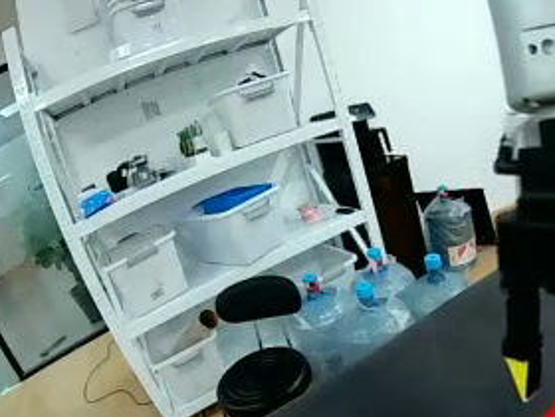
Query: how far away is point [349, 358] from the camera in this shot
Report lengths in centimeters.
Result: 132.1
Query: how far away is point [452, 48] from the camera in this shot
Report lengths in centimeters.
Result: 233.5
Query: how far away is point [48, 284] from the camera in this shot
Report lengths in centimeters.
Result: 277.9
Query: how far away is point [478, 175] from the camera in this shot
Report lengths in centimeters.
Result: 253.2
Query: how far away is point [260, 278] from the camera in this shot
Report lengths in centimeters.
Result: 132.5
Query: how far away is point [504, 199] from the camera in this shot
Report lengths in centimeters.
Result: 265.1
